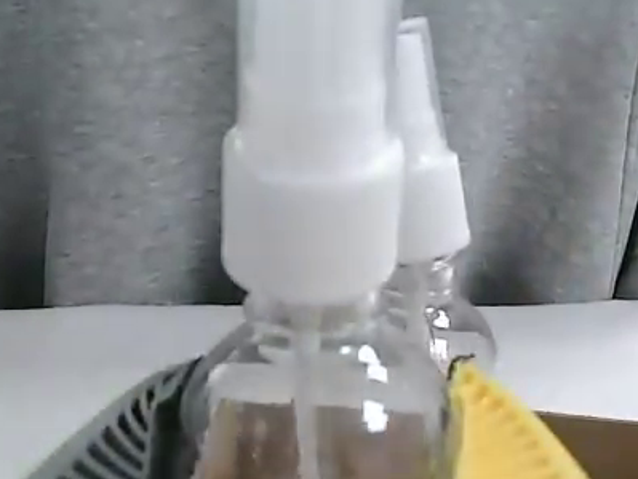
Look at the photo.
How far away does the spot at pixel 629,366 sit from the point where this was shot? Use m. 0.310 metres.
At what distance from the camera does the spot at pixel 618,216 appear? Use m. 0.346 metres.
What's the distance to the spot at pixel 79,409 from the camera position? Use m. 0.261 metres.
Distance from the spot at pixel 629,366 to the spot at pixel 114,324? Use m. 0.220 metres.
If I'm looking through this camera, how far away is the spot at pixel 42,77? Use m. 0.285 metres.
